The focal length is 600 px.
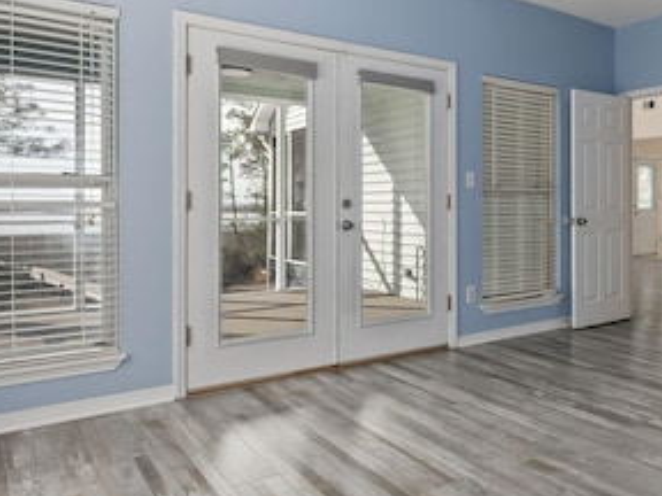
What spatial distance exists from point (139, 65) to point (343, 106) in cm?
124

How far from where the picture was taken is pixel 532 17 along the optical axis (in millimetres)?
4721

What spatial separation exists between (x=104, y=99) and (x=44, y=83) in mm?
267

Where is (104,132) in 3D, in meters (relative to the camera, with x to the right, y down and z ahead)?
(-1.13, -0.62, 3.28)

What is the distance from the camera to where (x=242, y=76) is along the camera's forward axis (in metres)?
3.62

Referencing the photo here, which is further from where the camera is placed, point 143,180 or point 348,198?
point 348,198

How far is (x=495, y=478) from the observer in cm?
237

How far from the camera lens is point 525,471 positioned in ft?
7.91

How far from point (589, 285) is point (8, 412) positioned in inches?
166

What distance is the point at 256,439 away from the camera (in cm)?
293

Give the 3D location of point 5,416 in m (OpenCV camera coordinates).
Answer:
(-1.48, 0.77, 3.19)

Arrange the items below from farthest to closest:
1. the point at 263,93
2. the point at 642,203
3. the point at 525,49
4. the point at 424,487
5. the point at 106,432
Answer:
the point at 642,203, the point at 525,49, the point at 263,93, the point at 106,432, the point at 424,487

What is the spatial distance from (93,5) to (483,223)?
299 cm

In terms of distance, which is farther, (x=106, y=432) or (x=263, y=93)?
(x=263, y=93)

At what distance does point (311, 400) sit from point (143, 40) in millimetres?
2151

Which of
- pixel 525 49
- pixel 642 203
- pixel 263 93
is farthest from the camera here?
pixel 642 203

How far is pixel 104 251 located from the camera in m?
3.33

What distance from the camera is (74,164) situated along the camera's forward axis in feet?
10.6

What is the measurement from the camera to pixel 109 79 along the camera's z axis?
3.27m

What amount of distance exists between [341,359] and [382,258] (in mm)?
738

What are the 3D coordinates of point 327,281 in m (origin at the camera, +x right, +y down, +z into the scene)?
(0.01, 0.20, 3.96)

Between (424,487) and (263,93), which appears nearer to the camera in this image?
(424,487)

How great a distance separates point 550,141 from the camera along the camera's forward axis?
491 cm
